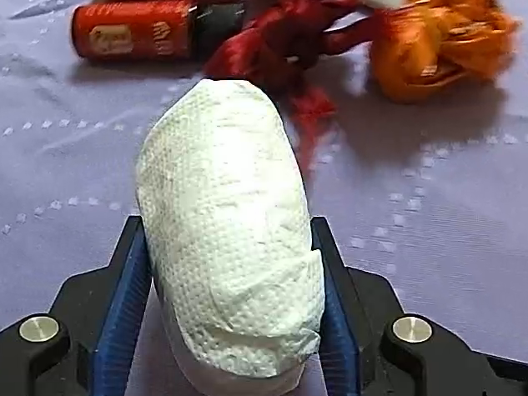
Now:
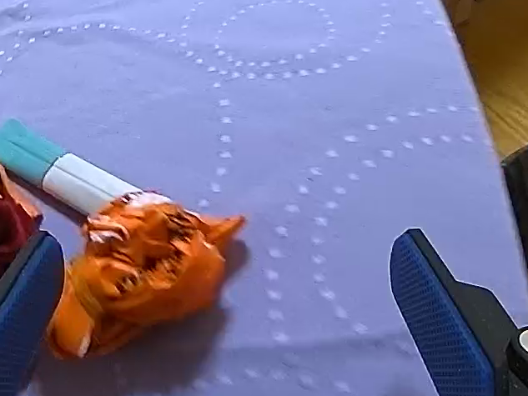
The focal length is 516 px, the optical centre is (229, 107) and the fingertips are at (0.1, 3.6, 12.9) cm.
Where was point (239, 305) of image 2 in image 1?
[512, 89]
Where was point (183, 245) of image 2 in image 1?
[497, 16]
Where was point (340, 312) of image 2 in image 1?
out of view
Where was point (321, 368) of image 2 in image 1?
out of view
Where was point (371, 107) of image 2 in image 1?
out of view
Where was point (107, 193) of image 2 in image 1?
out of view
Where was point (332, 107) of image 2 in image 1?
out of view
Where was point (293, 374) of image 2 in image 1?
out of view
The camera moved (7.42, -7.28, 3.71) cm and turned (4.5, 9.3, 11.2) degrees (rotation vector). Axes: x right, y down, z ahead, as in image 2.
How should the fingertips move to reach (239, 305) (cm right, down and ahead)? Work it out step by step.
In image 1: (512, 89)
Lens distortion: too large to triangulate
Depth by eye ≈ 15.3 cm
Right of the camera ≈ 0.3 cm
Down from the camera ≈ 6.2 cm
Offset = (right, down, depth) - fingertips = (0.3, 6.2, 15.3) - (0.1, 3.6, 12.9) = (0.2, 2.6, 2.4) cm
Between the fingers? no
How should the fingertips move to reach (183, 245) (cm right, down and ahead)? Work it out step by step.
In image 1: (497, 16)
Lens distortion: too large to triangulate
Depth by eye ≈ 13.9 cm
Right of the camera = (x - centre x) * depth / focal length = (183 - 229) * 13.9 / 516 = -1.2 cm
Down from the camera = (y - centre y) * depth / focal length = (245 - 107) * 13.9 / 516 = 3.7 cm
Offset = (right, down, depth) - fingertips = (-1.2, 3.7, 13.9) - (0.1, 3.6, 12.9) = (-1.3, 0.1, 1.0) cm
Between the fingers? maybe
